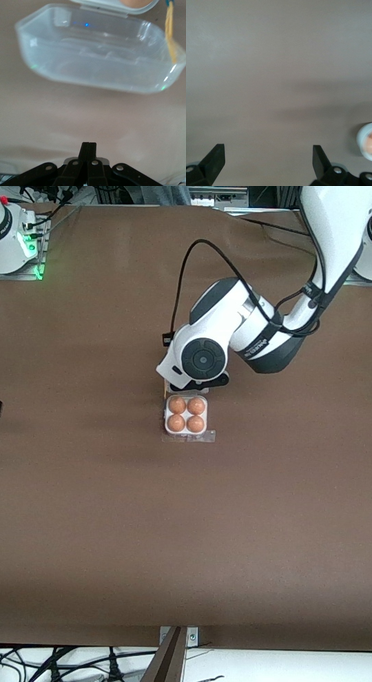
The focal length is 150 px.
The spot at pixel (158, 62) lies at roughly 8.3 in from the camera.
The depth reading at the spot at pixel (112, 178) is 4.2 in.
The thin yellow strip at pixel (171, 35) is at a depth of 7.0 in.
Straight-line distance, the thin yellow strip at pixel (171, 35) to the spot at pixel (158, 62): 1.6 in.
